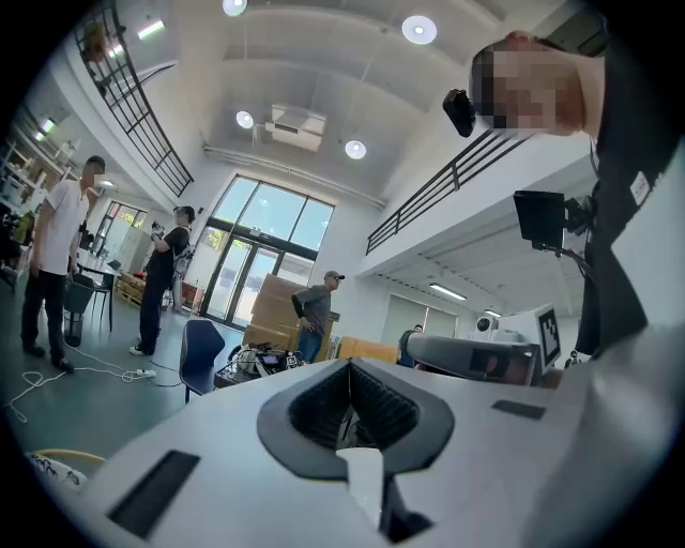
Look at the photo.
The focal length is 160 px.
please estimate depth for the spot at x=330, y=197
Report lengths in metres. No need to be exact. 4.6
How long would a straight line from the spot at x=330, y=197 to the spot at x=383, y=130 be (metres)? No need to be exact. 2.4
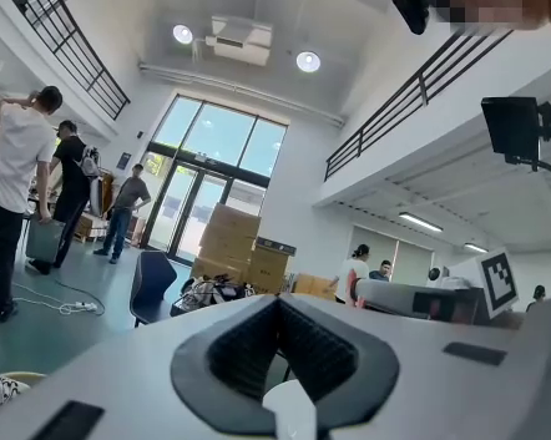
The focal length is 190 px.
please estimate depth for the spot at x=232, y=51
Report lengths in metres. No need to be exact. 3.5
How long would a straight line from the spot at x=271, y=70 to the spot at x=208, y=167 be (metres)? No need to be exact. 3.2
